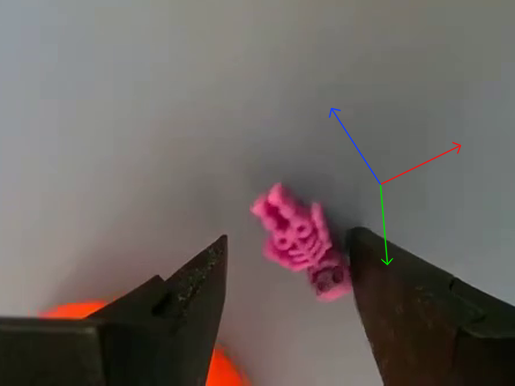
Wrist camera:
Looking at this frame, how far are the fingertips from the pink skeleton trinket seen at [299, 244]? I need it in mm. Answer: about 8 millimetres
